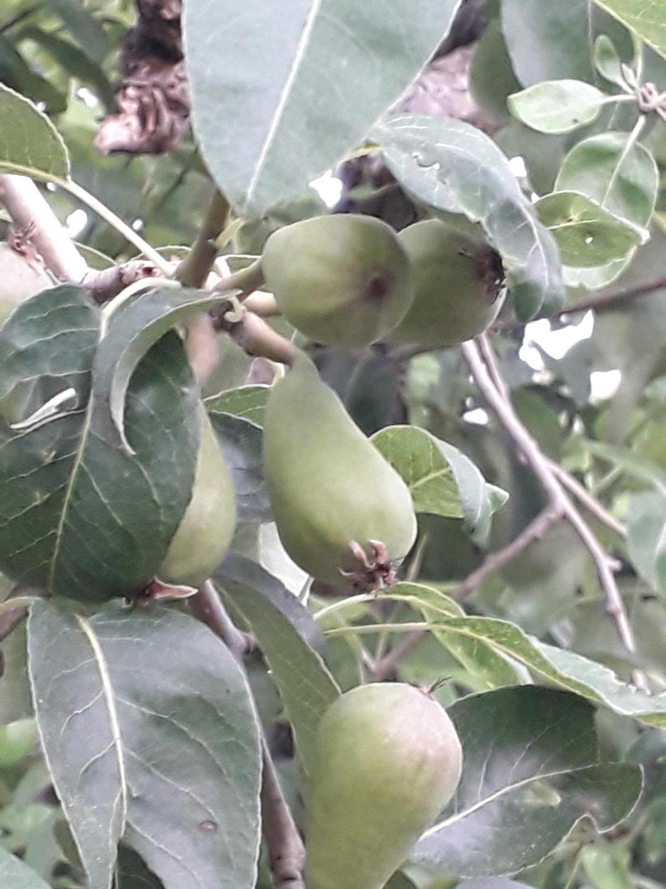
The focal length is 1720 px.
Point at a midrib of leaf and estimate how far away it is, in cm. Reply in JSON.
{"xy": [109, 708], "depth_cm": 40.6}
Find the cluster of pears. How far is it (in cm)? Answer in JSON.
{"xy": [382, 280], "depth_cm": 39.1}
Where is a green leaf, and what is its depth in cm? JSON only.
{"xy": [525, 783], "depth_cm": 48.8}
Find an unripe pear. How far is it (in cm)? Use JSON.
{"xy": [331, 485], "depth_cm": 39.8}
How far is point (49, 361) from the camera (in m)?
0.405
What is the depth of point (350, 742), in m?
0.413
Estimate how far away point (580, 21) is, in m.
0.583
